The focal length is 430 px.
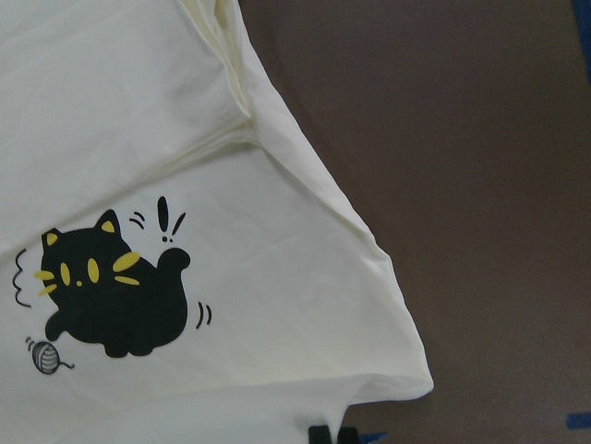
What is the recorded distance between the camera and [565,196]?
0.879ft

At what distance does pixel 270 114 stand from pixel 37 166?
0.200 metres

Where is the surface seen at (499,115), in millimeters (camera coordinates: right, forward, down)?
(130, 274, -68)

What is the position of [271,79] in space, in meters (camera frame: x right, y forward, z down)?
(-0.019, 0.311, -0.103)

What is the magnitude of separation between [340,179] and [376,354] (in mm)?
123

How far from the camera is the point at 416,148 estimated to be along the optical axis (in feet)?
0.949

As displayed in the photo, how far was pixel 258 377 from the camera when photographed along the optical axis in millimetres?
312

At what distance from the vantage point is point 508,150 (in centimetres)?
27.4

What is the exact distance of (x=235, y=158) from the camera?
312mm

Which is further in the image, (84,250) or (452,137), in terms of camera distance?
(84,250)

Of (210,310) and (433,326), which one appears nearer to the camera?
(433,326)

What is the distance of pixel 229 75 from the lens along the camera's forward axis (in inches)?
12.07

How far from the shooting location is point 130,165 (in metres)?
0.324

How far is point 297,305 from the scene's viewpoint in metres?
0.304

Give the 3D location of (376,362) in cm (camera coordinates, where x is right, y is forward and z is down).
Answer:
(5.4, 29.0, 9.6)

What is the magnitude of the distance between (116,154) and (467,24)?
0.265 meters

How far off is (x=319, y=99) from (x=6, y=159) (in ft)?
0.876

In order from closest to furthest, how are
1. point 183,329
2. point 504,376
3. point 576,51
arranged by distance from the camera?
1. point 576,51
2. point 504,376
3. point 183,329

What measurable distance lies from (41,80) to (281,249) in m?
0.248

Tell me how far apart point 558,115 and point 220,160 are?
0.226m

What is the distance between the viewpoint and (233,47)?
1.005 feet

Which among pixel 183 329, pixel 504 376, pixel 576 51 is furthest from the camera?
pixel 183 329

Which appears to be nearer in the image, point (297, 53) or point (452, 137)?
point (452, 137)
